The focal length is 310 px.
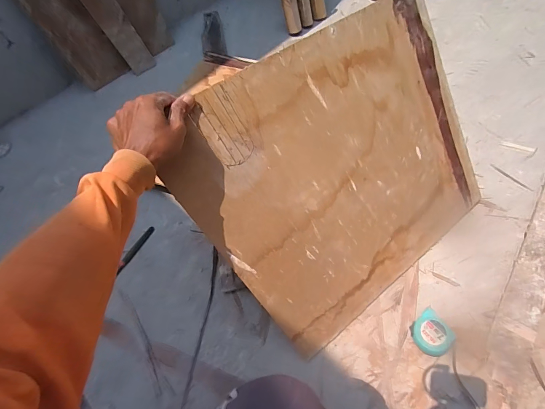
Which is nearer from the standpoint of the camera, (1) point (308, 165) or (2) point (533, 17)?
(1) point (308, 165)

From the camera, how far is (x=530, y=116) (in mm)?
884

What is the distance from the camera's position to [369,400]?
59.3 cm

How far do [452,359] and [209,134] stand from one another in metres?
0.622

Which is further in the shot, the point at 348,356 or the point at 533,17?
the point at 533,17

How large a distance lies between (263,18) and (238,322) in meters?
1.300

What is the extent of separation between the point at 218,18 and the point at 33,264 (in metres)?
1.365

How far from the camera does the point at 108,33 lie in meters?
1.176

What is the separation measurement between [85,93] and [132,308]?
2.900ft

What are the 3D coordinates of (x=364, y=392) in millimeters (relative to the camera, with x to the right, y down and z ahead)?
(185, 374, 602)

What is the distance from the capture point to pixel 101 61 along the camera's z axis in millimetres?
1210

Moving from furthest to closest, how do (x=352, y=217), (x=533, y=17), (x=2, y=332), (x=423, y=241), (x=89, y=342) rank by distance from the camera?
(x=533, y=17) > (x=423, y=241) > (x=352, y=217) > (x=89, y=342) > (x=2, y=332)

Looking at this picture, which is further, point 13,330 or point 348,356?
point 348,356

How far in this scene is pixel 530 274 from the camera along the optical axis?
61.1 centimetres

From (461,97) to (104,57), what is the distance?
1.267m

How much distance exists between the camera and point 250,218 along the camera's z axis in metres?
0.535

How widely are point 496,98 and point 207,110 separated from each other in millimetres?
962

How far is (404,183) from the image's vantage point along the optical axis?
0.650 meters

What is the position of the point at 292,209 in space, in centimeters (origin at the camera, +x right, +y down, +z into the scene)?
(3.8, 0.9, 56.2)

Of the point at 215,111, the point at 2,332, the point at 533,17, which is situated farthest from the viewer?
the point at 533,17

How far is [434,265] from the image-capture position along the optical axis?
698 mm

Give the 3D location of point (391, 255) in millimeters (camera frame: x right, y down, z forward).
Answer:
(270, 114, 676)

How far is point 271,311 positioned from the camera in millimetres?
587
